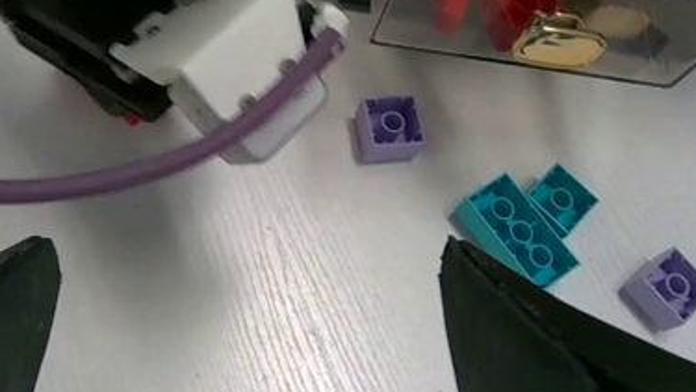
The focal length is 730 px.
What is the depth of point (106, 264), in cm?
37.6
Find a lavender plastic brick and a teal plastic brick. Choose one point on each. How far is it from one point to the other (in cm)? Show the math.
Lavender plastic brick: pixel (669, 290), depth ≈ 39.2 cm
Teal plastic brick: pixel (498, 216), depth ≈ 41.0 cm
Gap in the image plane ≈ 9.7 cm
Depth gap = 41.0 - 39.2 = 1.8 cm
Total distance = sqrt(gap in the image plane^2 + depth gap^2) = sqrt(9.7^2 + 1.8^2) = 9.9 cm
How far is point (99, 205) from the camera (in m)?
0.389
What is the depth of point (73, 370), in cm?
35.2
